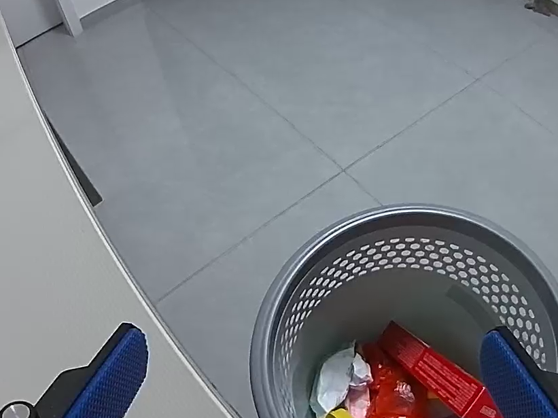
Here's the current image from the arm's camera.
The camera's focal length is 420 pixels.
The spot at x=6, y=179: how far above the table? It's 0.0 cm up.
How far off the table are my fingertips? The drop is 15.1 cm.
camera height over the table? It's 27.9 cm up.
